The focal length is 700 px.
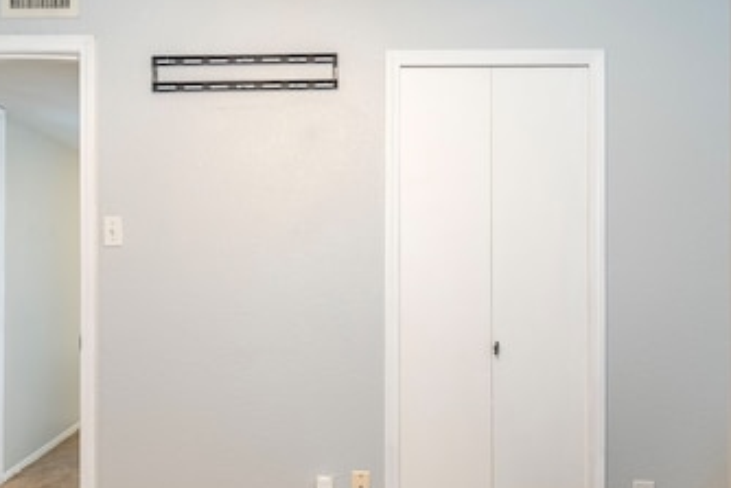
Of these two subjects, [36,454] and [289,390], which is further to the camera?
[36,454]

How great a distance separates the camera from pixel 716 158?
9.58ft

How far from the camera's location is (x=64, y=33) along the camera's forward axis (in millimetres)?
2608

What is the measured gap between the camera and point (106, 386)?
2.54 meters

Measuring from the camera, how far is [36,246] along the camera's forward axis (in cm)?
434

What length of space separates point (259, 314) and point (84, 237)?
0.73 meters

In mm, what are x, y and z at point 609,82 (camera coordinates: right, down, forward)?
(908, -606, 2889)

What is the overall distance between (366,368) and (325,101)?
40.6 inches

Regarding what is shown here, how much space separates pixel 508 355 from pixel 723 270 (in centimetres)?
87

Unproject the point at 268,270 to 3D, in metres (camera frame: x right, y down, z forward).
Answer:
(-0.38, 0.10, 2.66)

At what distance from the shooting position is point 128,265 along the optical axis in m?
2.58

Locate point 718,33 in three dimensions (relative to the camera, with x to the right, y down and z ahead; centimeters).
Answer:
(132, -78, 295)

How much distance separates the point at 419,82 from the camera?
279 cm

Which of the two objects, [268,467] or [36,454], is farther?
[36,454]

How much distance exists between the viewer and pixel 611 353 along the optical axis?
9.25ft

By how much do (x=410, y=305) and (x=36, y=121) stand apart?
2899mm

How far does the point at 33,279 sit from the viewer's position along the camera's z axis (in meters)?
4.28

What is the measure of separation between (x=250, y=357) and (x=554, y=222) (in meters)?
1.28

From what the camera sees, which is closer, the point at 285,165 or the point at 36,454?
the point at 285,165

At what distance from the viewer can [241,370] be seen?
2.63 m

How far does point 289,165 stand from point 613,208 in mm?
1248
